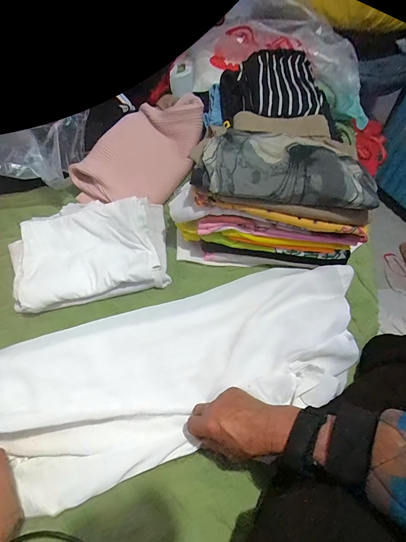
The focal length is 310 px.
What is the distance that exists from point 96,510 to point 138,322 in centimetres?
22.9

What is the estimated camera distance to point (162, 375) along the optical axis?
431mm

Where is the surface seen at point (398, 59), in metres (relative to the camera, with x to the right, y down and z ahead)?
(0.647, -0.697, 1.017)

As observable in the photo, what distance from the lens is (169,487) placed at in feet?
1.238

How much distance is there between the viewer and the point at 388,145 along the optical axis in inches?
49.62

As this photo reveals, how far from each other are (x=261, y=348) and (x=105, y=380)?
0.223 meters

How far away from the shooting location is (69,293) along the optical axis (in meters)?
0.494

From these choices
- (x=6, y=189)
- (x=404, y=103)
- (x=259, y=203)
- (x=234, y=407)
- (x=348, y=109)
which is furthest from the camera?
(x=404, y=103)

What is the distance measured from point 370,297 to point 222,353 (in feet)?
1.018

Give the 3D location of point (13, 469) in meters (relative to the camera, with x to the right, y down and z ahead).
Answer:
(-0.230, 0.240, 0.373)

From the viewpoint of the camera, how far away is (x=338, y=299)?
504 millimetres

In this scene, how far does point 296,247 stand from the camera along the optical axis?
519 mm

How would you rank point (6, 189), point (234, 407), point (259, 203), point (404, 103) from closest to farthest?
point (234, 407) → point (259, 203) → point (6, 189) → point (404, 103)

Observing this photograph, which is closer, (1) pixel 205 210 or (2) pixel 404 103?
(1) pixel 205 210

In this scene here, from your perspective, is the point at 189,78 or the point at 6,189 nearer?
the point at 6,189

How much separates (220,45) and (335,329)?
74.7 cm

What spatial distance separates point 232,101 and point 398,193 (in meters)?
0.908

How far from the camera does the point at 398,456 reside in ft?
0.838

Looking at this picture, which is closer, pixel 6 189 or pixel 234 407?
pixel 234 407

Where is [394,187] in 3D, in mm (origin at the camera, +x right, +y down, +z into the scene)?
(748, -327, 1204)

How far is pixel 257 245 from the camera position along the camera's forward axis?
523 mm

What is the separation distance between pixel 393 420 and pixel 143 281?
367 mm

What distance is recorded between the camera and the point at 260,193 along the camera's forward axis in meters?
0.439
